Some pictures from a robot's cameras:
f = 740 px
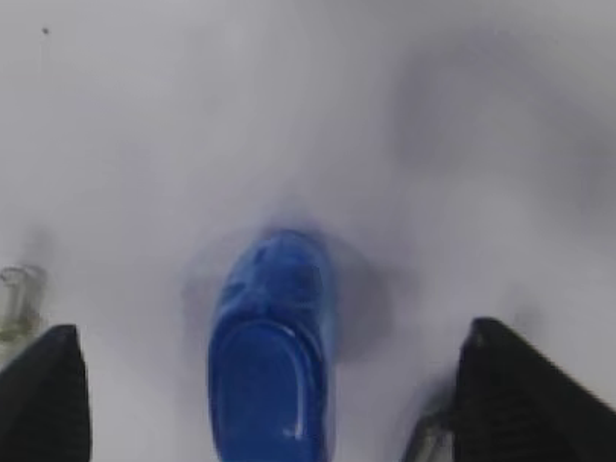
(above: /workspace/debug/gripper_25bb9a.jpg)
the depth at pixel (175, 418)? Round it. 6 inches from the camera.
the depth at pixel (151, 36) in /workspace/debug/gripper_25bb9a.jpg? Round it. I'd estimate 5 inches.
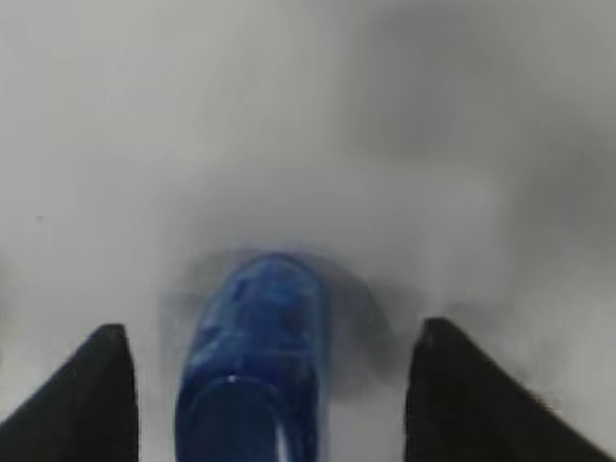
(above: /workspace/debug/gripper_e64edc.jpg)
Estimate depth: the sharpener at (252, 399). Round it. It's roughly 4 inches from the lens.
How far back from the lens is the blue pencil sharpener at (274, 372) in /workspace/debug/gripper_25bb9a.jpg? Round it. The blue pencil sharpener at (274, 372) in /workspace/debug/gripper_25bb9a.jpg sits about 5 inches away.
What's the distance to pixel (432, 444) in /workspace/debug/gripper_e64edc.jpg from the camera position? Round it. I'd estimate 4 inches.
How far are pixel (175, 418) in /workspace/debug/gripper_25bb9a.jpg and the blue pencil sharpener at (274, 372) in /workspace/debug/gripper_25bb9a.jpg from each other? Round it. About 2 inches, straight-line.
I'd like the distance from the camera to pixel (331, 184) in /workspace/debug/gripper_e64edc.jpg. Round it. Somewhere near 5 inches.
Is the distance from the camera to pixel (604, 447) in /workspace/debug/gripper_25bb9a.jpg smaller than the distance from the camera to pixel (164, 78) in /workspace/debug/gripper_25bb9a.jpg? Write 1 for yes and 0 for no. 1
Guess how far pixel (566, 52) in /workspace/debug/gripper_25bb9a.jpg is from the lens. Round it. 5 inches or so.
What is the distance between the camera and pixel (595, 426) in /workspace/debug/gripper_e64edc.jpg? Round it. Estimated at 5 inches.
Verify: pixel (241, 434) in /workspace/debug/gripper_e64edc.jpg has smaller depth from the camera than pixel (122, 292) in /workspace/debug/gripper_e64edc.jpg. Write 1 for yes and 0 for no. 1
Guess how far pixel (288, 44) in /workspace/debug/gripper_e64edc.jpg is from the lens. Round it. Roughly 4 inches from the viewpoint.
